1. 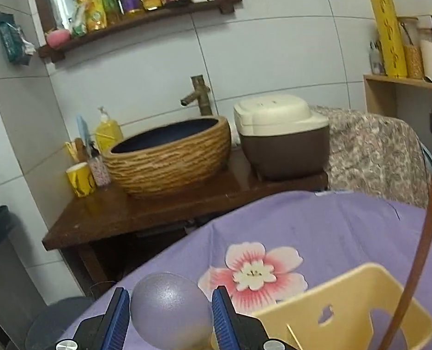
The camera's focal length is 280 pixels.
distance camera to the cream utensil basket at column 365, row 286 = 6.4 inches
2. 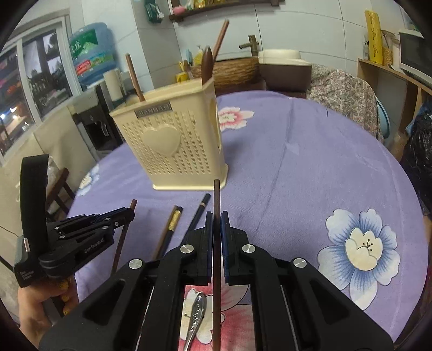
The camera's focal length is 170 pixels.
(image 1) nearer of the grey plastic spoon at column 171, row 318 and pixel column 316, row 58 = the grey plastic spoon at column 171, row 318
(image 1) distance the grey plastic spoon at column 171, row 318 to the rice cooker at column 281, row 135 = 22.2 inches
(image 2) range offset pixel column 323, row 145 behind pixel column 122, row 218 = 4.1 inches
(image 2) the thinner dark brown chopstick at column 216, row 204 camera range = 5.3 inches
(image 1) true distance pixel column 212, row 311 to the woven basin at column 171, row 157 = 22.6 inches
